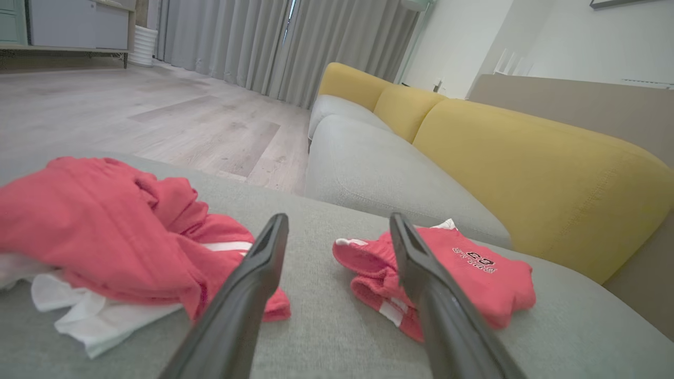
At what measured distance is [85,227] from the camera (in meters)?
0.13

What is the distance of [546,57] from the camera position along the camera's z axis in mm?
1496

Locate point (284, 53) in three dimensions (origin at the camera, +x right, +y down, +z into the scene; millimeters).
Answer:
(-645, -1832, 3146)

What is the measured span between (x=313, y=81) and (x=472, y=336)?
363.2cm

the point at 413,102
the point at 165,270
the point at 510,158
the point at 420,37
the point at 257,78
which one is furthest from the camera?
the point at 257,78

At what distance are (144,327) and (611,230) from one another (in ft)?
3.15

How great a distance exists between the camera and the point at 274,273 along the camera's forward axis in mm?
85

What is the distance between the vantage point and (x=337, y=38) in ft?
10.21

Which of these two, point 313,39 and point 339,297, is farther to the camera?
point 313,39

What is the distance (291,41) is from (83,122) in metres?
2.61

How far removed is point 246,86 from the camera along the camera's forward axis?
10.668 ft

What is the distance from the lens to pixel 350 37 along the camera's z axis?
311.7cm

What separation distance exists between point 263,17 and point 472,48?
2.40 meters

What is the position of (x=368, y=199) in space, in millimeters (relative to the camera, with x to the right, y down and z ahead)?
(76, -5, 610)

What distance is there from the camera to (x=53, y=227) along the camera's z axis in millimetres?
127

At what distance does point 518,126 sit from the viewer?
894 millimetres

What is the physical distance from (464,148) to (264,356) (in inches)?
46.67

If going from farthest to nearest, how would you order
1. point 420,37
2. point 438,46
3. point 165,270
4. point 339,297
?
1. point 420,37
2. point 438,46
3. point 339,297
4. point 165,270

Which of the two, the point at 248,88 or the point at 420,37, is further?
the point at 248,88

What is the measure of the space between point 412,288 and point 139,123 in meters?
1.68

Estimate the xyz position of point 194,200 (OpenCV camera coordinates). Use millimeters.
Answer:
(-118, -1, 211)

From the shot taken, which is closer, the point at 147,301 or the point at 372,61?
the point at 147,301

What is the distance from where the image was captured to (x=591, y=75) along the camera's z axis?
1220 millimetres
